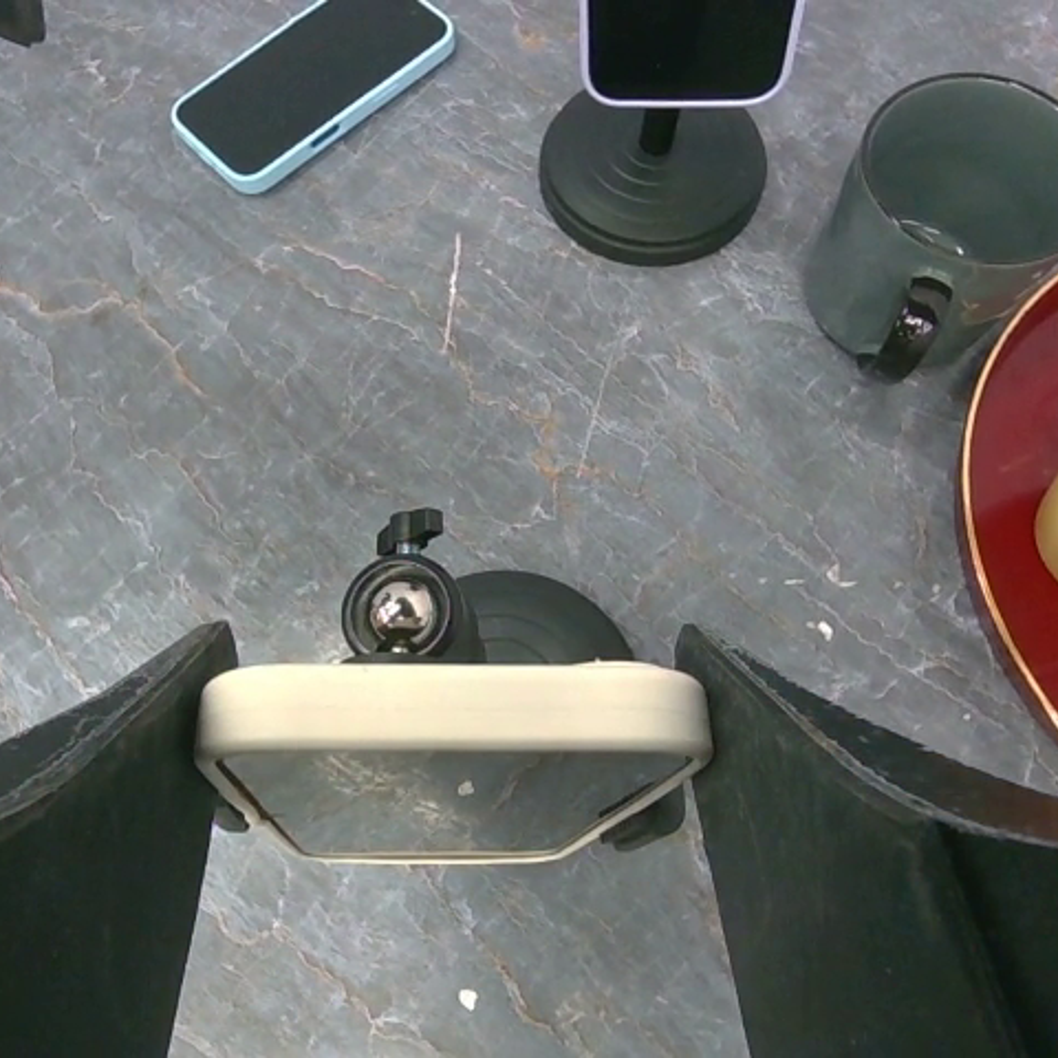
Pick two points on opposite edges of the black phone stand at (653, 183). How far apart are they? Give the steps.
Actual size ≈ 10.7 cm
Endpoints: (541, 172), (760, 194)
Size in the image = sqrt((760 - 541)^2 + (194 - 172)^2) = 220 px
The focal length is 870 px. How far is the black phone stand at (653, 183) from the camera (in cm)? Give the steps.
Depth = focal length * actual size / size in the image = 870 * 10.7 / 220 = 42.3 cm
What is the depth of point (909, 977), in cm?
7.1
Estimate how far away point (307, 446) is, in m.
0.40
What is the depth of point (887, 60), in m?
0.45
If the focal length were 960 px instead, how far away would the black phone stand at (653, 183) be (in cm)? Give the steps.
Depth = focal length * actual size / size in the image = 960 * 10.7 / 220 = 46.7 cm
